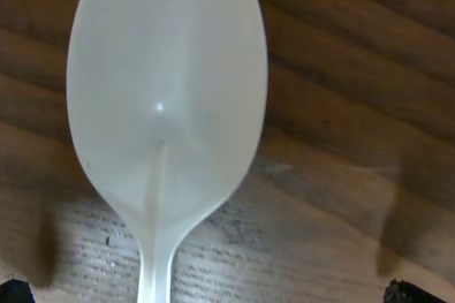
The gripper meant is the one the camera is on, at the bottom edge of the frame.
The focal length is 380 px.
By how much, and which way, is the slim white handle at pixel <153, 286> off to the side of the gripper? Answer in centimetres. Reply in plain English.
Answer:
The left-right offset of the slim white handle at pixel <153, 286> with respect to the end effector is 1.2 centimetres left.
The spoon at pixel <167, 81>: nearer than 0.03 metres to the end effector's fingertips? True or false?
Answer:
False.
